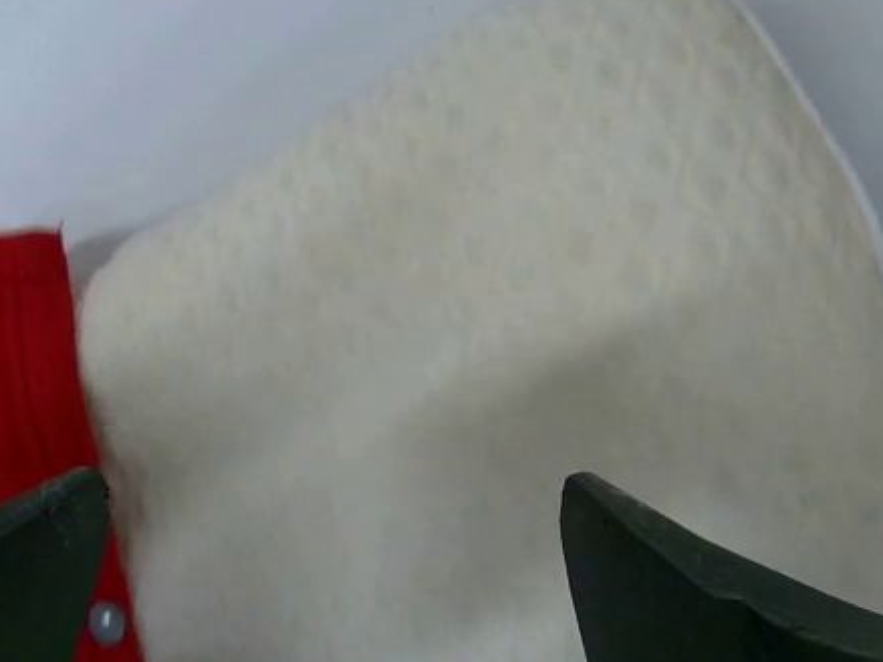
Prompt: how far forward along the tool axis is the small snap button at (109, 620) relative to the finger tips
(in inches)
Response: 1.1 inches

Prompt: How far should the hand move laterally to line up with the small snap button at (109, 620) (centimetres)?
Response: left by 7.8 centimetres

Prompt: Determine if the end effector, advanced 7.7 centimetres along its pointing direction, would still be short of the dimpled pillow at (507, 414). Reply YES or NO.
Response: NO

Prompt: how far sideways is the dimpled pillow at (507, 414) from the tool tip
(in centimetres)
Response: right by 4.7 centimetres

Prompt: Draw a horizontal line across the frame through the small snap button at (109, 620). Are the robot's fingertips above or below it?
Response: above

